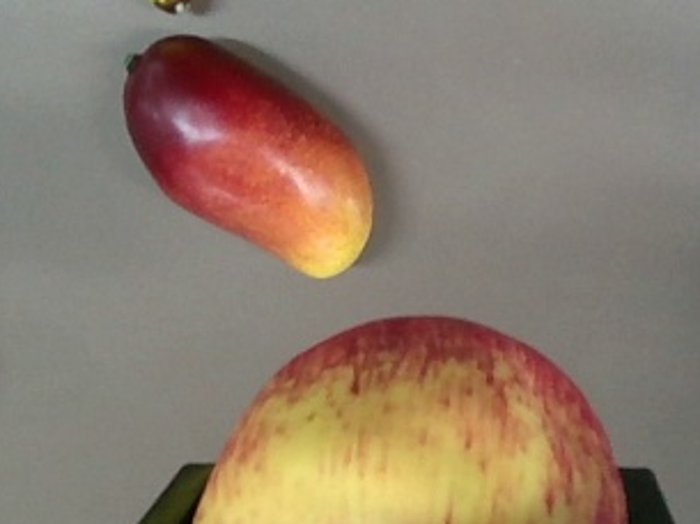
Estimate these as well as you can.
Prompt: What's the depth to pixel (428, 58) (cm)?
Response: 39.4 cm

Prompt: What's the depth to pixel (168, 458) (cm)?
Response: 47.0 cm

Prompt: What's the depth to the apple seen at (402, 520) (cm)?
Response: 11.7 cm

Prompt: What's the depth to pixel (595, 520) (cm)?
Response: 12.3 cm

Prompt: What's the depth to pixel (60, 235) (cm)?
Response: 43.7 cm

Prompt: What's the depth to pixel (439, 74) (cm)?
Response: 39.6 cm

Prompt: Pixel (400, 210) is how far from the camera (cm)?
Response: 41.8 cm

Prompt: Check: pixel (499, 49) nearer than 90 cm to camera? Reply YES or NO.
Response: YES

